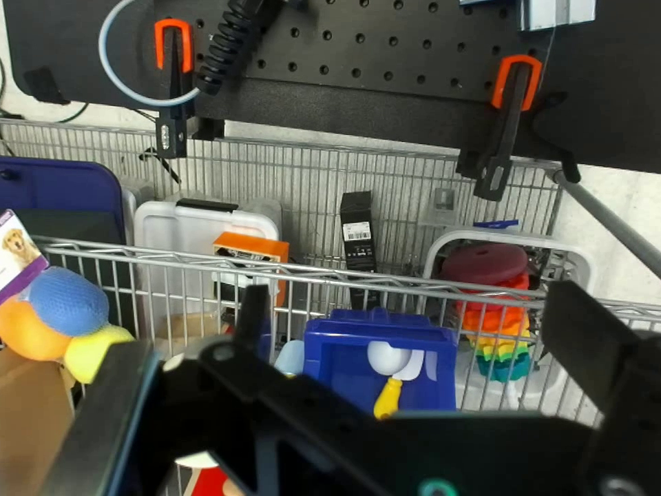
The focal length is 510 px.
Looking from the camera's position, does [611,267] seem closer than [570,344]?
No

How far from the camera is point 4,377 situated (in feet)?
1.819

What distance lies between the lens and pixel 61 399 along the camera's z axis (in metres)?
0.626

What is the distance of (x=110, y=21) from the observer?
1.273 ft

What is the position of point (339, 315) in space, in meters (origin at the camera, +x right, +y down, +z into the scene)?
(0.008, 0.067, 0.499)

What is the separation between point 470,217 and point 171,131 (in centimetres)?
80.2

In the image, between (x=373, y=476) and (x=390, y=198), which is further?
(x=390, y=198)

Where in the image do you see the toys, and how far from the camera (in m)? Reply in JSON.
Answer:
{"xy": [32, 331], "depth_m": 0.528}

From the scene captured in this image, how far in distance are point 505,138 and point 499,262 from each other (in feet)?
1.775

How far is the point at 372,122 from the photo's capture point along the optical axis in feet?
1.399

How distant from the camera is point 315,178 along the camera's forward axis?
3.648 ft

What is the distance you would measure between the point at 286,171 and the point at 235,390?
3.404ft

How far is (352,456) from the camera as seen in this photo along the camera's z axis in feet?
0.254

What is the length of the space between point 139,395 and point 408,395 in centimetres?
47.9

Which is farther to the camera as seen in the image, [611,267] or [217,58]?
[611,267]

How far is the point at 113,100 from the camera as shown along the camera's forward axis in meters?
0.444

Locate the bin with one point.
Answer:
(332, 372)

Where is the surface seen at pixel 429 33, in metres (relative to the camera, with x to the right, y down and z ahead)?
(0.076, -0.164, 0.389)

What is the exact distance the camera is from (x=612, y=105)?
39.4 centimetres
